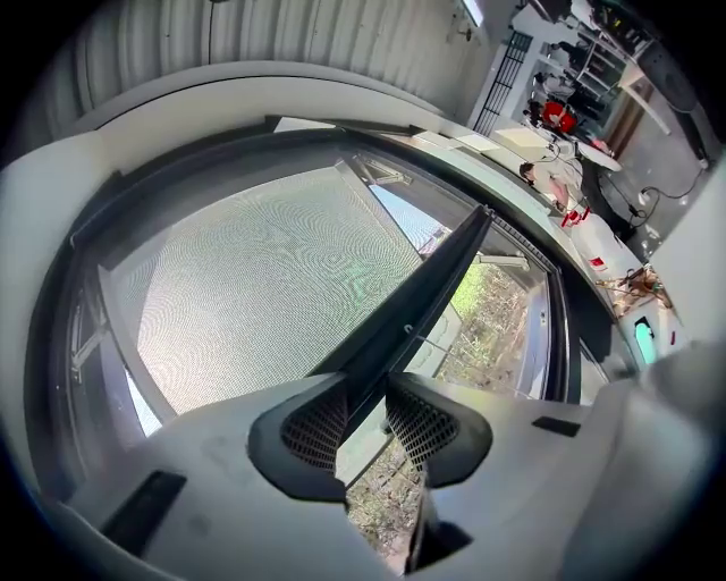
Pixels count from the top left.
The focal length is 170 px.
* **far object the spot at [260, 367] vs the spot at [315, 430]:** The spot at [260, 367].
* **viewer distance to the bar at [438, 283]:** 144 mm.
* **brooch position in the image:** Brooch not visible.
* **farther of the spot at [353, 373] and the spot at [319, 146]:** The spot at [319, 146].
